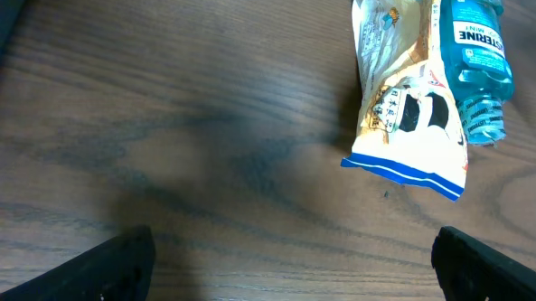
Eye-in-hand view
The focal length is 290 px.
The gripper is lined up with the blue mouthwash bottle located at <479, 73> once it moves one hundred fifty-seven millimetres to the right and fifteen millimetres up.
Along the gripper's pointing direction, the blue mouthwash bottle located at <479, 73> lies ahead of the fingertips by one hundred seventy millimetres.
